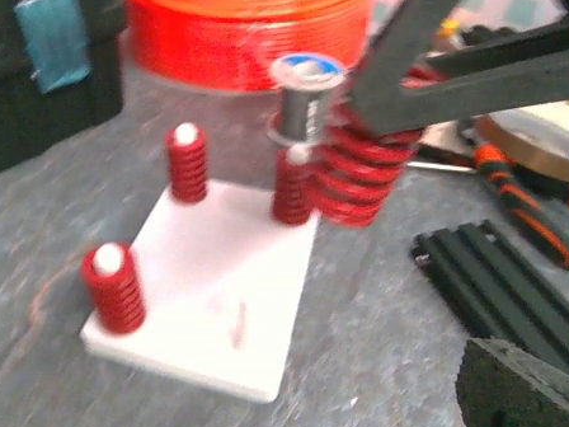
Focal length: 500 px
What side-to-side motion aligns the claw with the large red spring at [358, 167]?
right: 0.039m
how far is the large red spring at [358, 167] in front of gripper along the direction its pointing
0.069m
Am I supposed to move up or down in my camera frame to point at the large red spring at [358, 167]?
up
